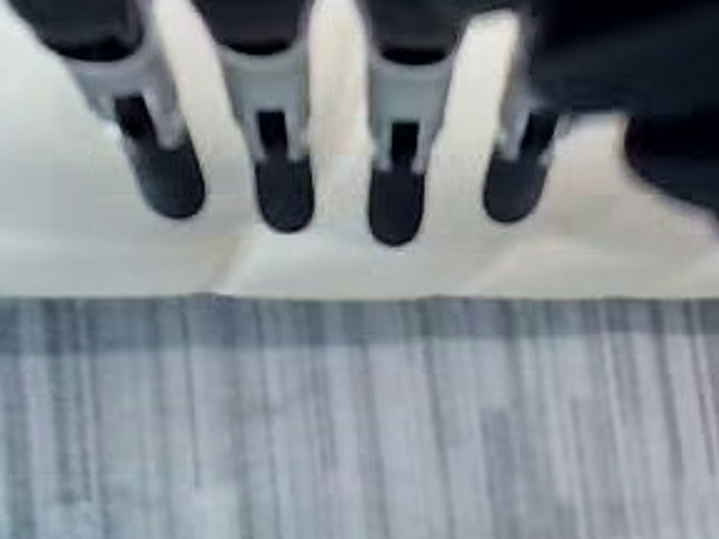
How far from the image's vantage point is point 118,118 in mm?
179

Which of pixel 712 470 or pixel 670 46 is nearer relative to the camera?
pixel 670 46

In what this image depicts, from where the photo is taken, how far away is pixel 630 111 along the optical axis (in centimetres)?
11.0

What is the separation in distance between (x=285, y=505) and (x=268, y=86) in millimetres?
565

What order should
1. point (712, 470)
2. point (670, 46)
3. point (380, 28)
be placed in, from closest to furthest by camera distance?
point (670, 46) < point (380, 28) < point (712, 470)

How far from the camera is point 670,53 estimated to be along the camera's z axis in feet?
0.326

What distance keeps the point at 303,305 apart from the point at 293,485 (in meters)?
0.172

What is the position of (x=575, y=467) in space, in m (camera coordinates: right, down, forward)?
(0.240, 0.221, 0.808)

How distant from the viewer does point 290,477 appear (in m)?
0.676

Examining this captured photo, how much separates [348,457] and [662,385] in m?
0.417

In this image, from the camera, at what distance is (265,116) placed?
0.172m

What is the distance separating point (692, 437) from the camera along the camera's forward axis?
34.54 inches

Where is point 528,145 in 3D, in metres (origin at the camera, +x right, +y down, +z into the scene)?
(0.041, -0.029, 0.188)

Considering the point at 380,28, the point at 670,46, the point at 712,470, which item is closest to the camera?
the point at 670,46

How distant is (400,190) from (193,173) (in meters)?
0.054

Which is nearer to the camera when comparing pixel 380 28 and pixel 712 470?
pixel 380 28

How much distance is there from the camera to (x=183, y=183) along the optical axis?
0.646ft

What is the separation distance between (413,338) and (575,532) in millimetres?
285

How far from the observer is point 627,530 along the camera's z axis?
812mm

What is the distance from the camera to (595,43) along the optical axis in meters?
0.102

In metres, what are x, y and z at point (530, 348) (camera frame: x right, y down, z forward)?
(0.189, 0.088, 0.822)

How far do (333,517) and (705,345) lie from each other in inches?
21.03
